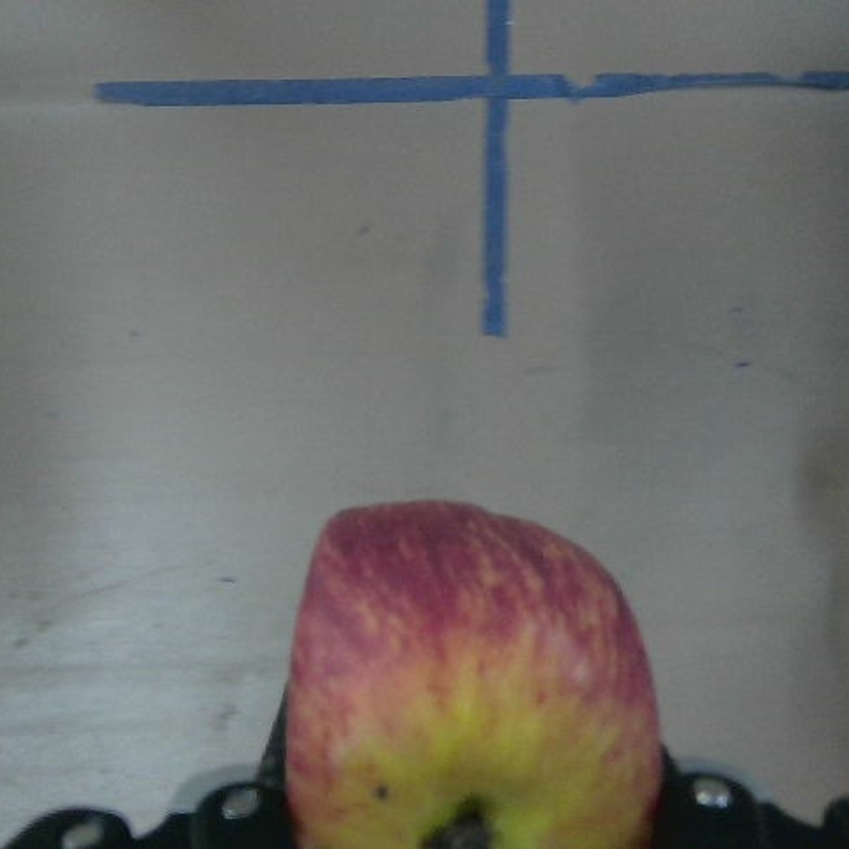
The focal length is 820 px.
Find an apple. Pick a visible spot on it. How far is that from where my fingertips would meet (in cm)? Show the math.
Where the fingertips would meet: pixel (452, 722), depth ≈ 16.0 cm
Apple: pixel (471, 690), depth ≈ 10.8 cm
Forward = object depth - fingertip depth = 10.8 - 16.0 = -5.2 cm
Right of the fingertips ≈ -0.1 cm
Down from the fingertips ≈ -2.3 cm
Straight-line distance = sqrt(forward^2 + right^2 + down^2) = sqrt((-5.2)^2 + (-0.1)^2 + (-2.3)^2) = 5.7 cm
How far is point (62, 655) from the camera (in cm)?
35.8
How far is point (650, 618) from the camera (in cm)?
36.6
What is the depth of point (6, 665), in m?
0.357
